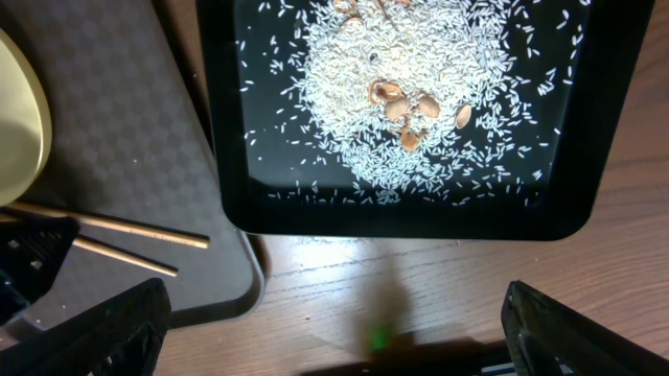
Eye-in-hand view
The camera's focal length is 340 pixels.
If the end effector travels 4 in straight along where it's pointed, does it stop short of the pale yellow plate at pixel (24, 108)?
Yes.
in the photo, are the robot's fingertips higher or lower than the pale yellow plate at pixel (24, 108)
Lower.
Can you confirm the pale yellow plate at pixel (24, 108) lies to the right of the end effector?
No.
